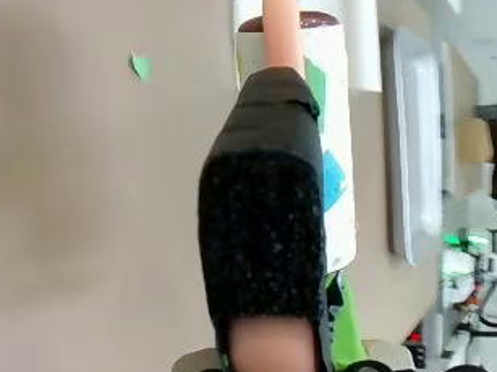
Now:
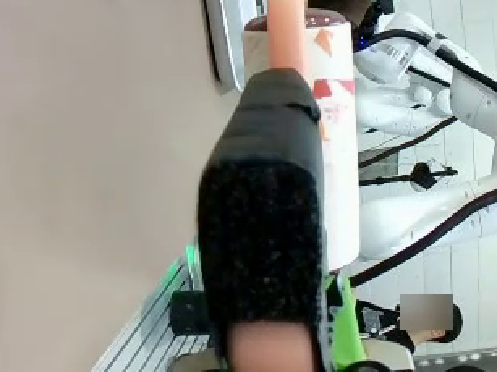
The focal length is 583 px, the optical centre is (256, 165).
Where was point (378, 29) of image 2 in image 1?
out of view
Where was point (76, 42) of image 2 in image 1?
hidden
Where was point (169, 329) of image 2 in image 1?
out of view
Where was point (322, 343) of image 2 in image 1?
on the gripper
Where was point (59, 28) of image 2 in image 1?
hidden
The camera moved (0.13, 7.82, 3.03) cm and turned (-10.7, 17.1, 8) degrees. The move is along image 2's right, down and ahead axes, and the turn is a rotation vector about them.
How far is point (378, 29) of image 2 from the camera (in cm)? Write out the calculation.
Same point in image 1: out of view, so can't triangulate
Estimated depth ≈ 125.4 cm
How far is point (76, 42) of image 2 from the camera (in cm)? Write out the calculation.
Same point in image 1: hidden, so can't triangulate
Estimated depth ≈ 41.8 cm
